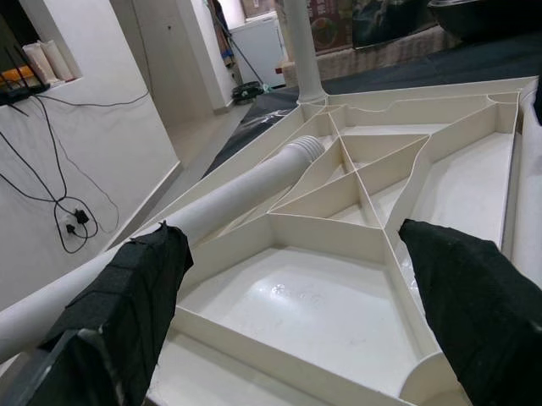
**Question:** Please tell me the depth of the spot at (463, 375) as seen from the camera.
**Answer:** 7 cm or so.

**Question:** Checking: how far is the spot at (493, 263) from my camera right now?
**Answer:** Depth: 7 cm.

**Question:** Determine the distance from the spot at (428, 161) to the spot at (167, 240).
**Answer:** approx 30 cm

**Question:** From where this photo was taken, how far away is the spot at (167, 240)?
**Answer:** Maybe 9 cm.

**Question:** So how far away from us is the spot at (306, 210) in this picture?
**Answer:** Looks like 30 cm.

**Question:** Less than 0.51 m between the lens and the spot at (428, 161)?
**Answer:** yes

